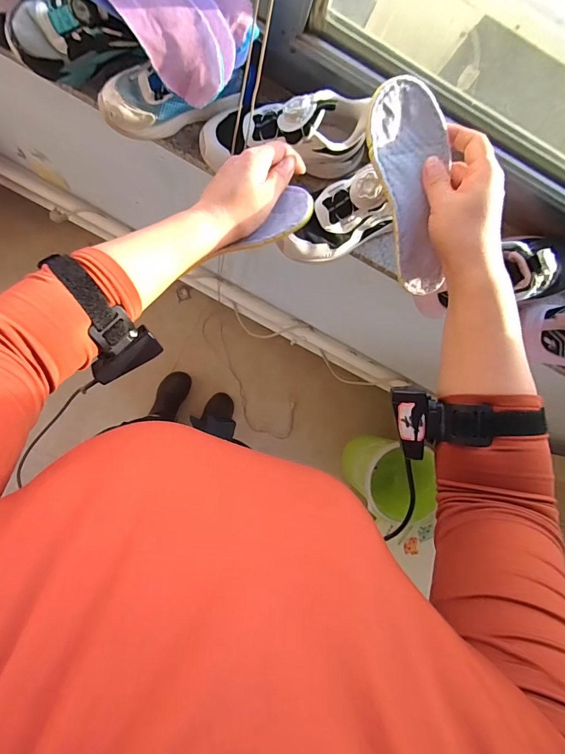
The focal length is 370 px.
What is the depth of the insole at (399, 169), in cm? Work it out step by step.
Opposite edges: (398, 75), (432, 293)
Physical span ≈ 21.2 cm
Apparent span = sqrt((432 - 398)^2 + (293 - 75)^2) = 221 px
Depth = focal length * physical span / apparent span = 370 * 21.2 / 221 = 35.5 cm
